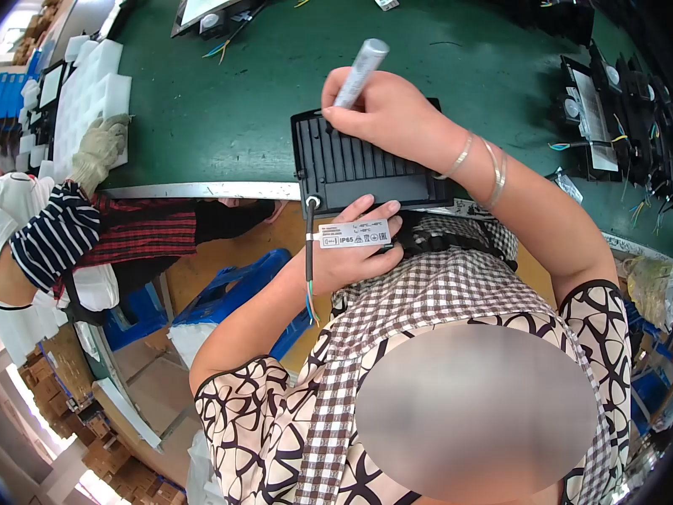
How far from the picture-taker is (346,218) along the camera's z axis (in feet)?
0.88

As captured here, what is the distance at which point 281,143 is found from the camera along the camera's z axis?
12.28 inches

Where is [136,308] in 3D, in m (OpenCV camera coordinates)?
(-1.172, 0.334, 1.161)

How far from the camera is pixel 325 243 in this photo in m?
0.25

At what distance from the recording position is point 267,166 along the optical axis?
1.056 feet

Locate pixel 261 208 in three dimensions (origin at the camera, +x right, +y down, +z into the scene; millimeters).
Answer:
(-268, -158, 890)

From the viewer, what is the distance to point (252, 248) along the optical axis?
124.8 cm

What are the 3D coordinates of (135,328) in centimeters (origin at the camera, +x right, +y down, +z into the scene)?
(-120.9, 46.7, 116.2)

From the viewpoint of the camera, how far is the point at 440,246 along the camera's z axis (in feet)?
0.98

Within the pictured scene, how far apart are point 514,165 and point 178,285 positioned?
69.57 inches

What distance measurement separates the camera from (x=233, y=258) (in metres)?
1.33

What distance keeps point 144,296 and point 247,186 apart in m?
1.44

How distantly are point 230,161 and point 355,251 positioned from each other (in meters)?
0.22

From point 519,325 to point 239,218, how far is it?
834 mm

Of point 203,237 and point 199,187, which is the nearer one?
point 199,187

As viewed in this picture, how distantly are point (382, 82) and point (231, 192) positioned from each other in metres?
0.25

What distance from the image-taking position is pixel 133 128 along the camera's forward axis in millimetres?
338

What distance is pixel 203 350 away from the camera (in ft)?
0.98

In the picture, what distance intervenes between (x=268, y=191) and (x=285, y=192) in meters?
0.02
